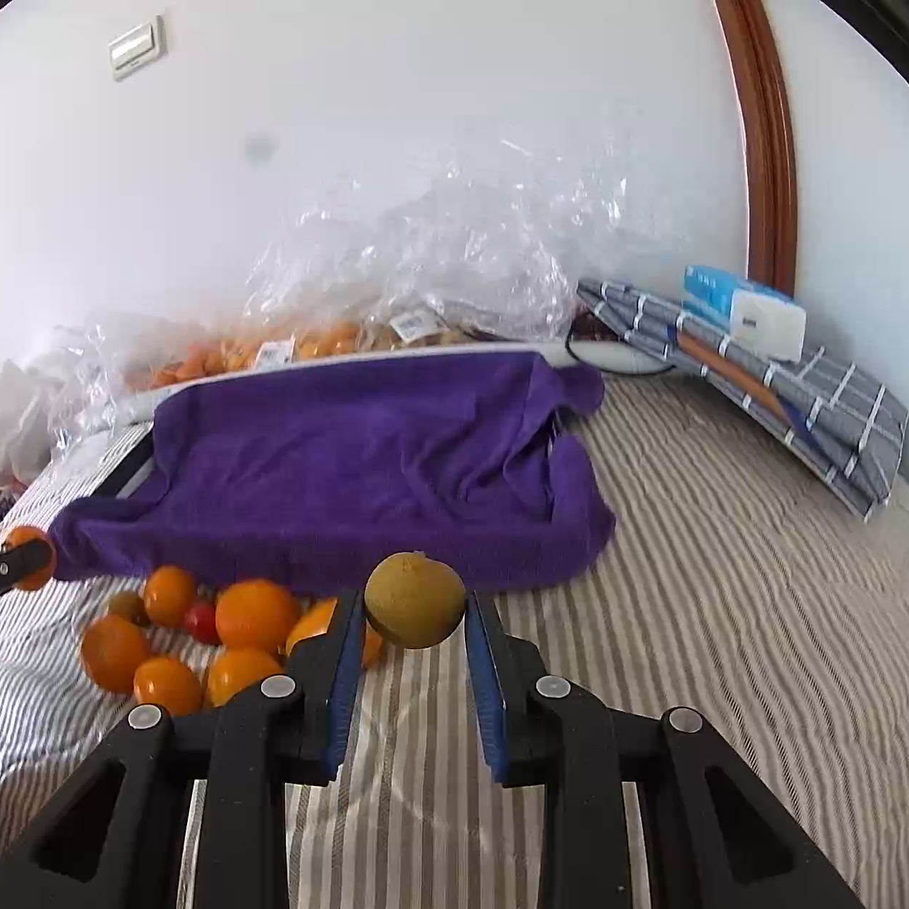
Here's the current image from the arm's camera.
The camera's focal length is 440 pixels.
Q: In normalised coordinates running from -1 at the left edge to +1 at the right edge, is the purple towel at (296,478)'s horizontal coordinate positive or negative?
A: Negative
Q: If the image is split into two equal columns numbered 0 and 1 from the left, which holds the purple towel at (296,478), column 1 or column 0?
A: Column 0
